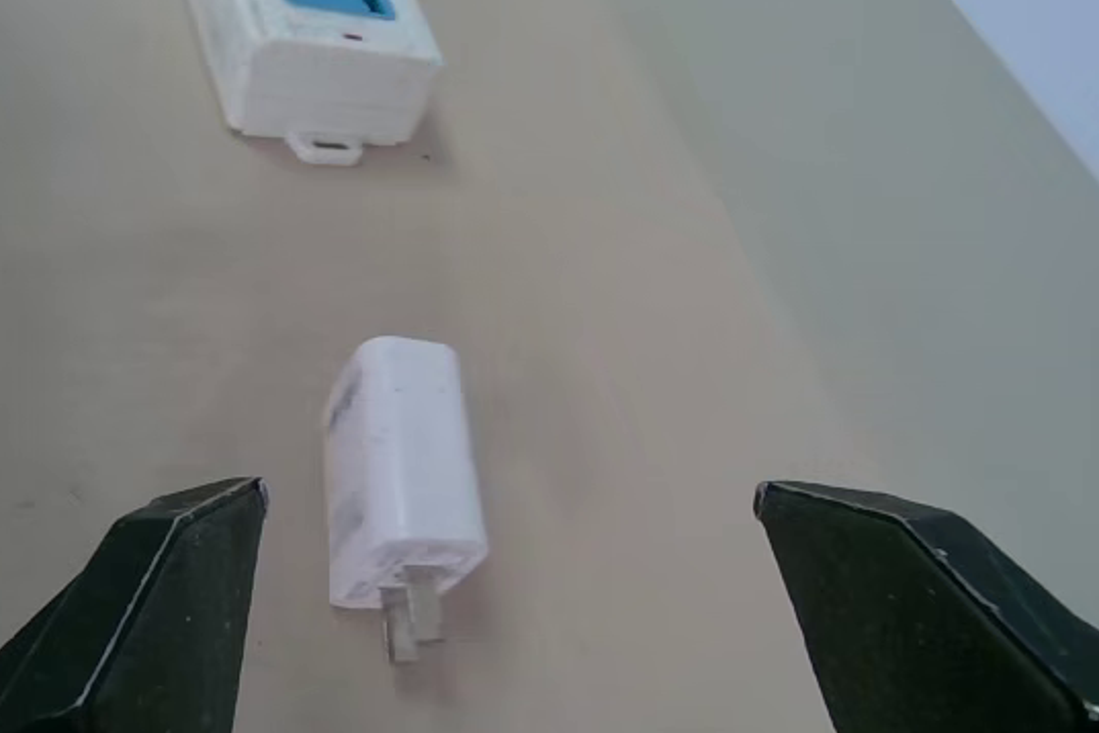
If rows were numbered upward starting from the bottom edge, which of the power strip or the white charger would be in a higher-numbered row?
the power strip

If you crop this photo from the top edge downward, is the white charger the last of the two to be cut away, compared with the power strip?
yes

